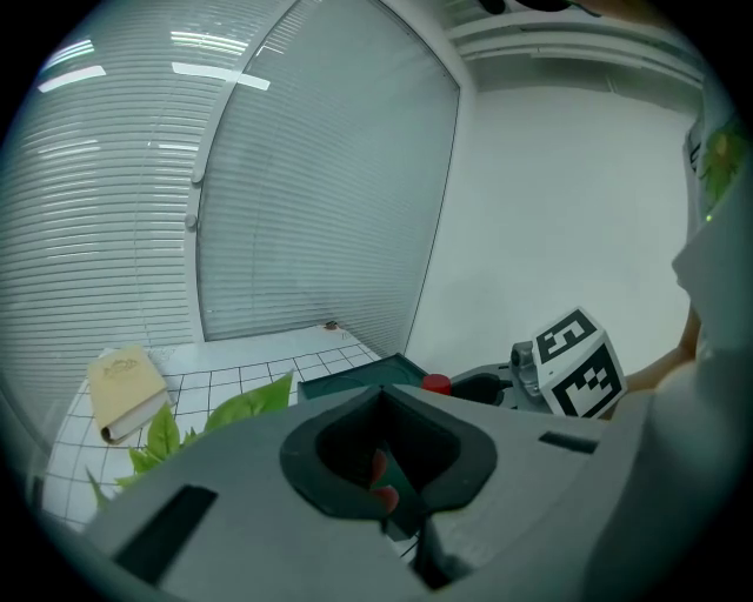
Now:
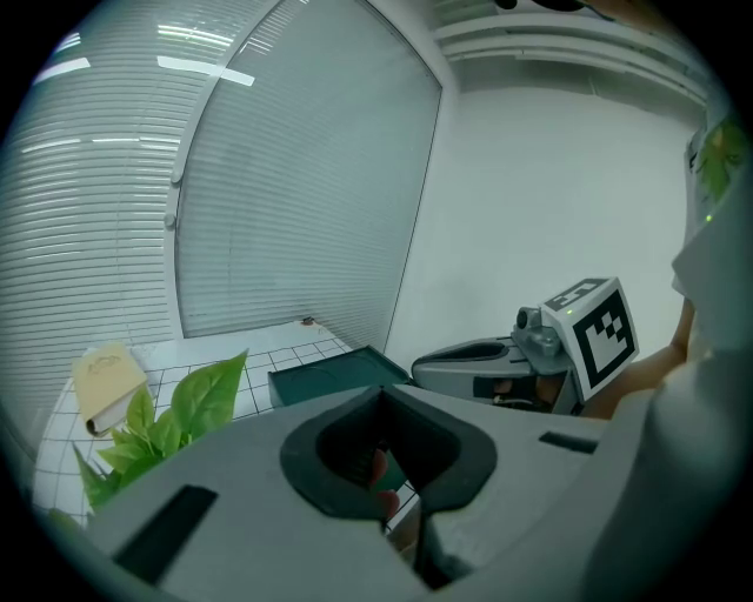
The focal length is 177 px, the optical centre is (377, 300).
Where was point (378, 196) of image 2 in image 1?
[400, 198]
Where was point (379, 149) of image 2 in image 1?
[400, 151]
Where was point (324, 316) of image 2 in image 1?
[346, 320]
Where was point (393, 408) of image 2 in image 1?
on the gripper
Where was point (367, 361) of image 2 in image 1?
[397, 370]
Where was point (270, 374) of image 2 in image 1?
[300, 384]
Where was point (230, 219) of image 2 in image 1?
[252, 221]
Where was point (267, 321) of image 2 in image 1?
[289, 325]
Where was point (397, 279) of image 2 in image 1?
[417, 282]
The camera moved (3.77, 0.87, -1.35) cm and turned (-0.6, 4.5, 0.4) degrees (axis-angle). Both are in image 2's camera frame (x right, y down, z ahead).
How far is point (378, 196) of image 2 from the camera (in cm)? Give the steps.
In image 1: (400, 198)
Lens distortion: too large to triangulate
Depth by eye ~ 73.6 cm
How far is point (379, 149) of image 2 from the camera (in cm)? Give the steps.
In image 1: (400, 151)
Lens distortion: too large to triangulate
Depth by eye ~ 64.4 cm
